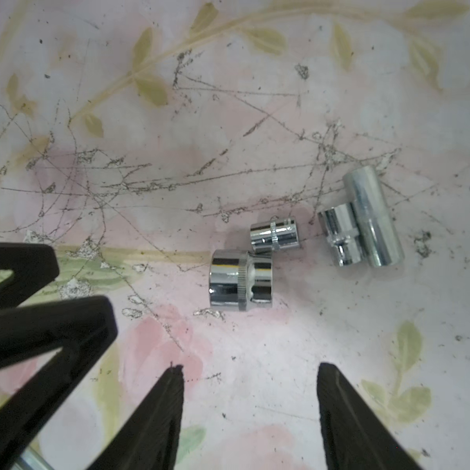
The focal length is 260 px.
Someone named the side of the big socket at (241, 280) that the long socket at (374, 219) is on and got it right. Which side did they name, left or right?
a) left
b) right
Answer: b
If the camera had to face away from the long socket at (374, 219), which way would it rotate, left or right?
a) right
b) left
Answer: b
After trading the spots of the medium socket at (338, 235) and the big socket at (241, 280), which way would the big socket at (241, 280) have moved in the picture, left or right?
a) left
b) right
Answer: b
